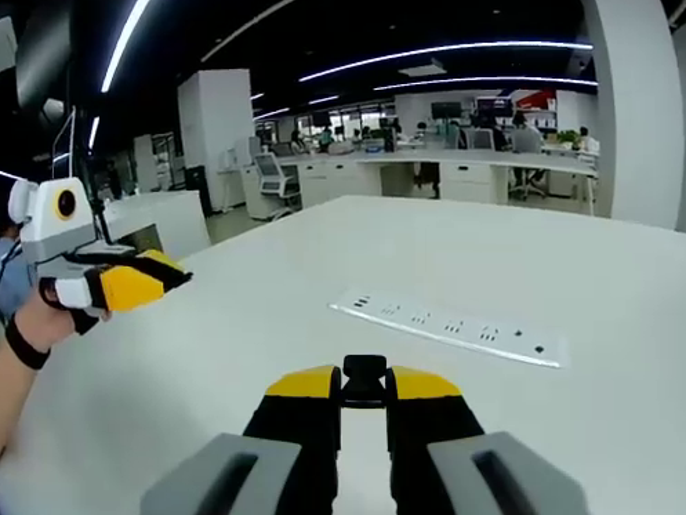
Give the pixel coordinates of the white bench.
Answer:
[614,329]

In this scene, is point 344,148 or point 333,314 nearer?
point 333,314

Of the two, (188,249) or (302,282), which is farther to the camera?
(188,249)

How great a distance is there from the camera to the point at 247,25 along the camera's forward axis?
2.653 meters

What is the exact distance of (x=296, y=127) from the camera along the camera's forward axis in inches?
198.35

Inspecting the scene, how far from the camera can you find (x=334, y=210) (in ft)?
2.898

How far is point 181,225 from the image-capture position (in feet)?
6.166

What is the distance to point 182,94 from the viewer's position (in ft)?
13.019

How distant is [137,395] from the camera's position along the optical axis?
24.4 centimetres

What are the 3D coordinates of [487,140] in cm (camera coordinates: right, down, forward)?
(206.0, -167.7, 356.8)

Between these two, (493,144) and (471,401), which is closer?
(471,401)

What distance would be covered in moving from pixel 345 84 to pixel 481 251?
5353 mm

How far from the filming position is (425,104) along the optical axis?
455.1 cm

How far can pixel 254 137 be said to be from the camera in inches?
145.67

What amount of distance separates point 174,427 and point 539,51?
5.713 m

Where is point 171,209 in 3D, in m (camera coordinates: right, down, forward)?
(-1.226, -0.329, 1.808)

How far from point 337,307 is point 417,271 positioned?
0.477ft

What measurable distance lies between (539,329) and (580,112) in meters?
5.813
